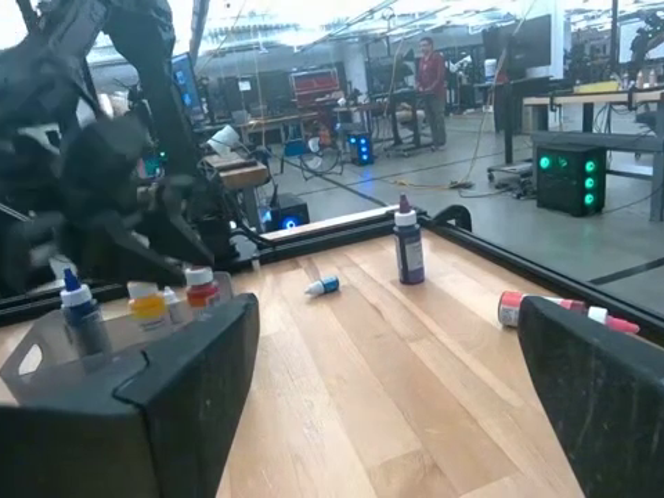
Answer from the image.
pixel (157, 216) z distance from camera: 406 mm
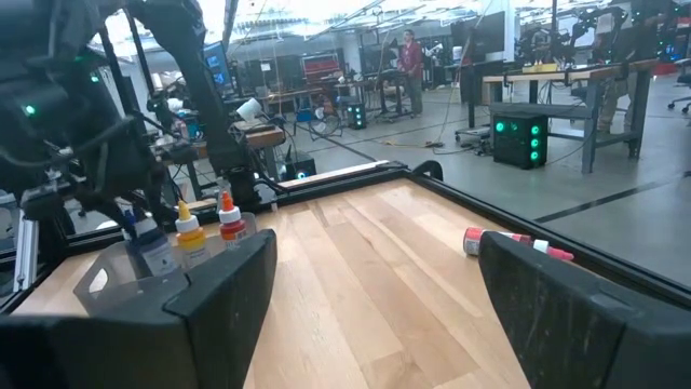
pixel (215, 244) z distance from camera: 493 mm
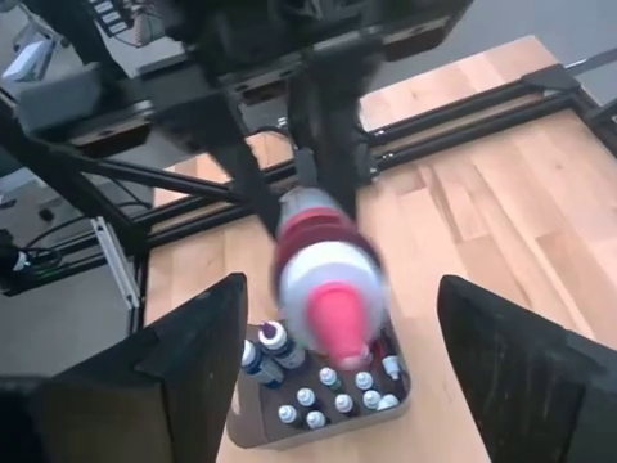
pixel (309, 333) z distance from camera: 103 mm
